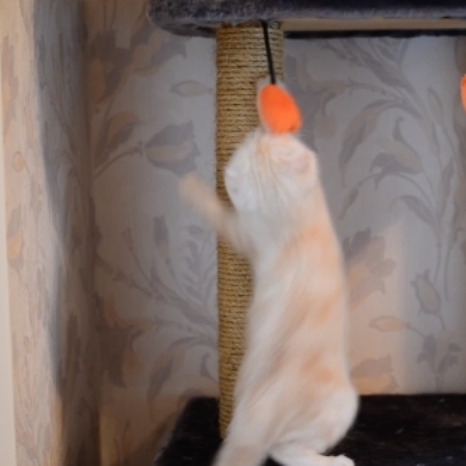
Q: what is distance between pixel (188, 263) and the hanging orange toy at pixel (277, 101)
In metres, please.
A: 0.49 metres
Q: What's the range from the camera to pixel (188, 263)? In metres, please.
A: 1.97 metres
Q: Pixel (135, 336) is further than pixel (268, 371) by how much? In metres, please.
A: 0.42 metres
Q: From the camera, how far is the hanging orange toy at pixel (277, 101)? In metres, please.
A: 1.55 metres
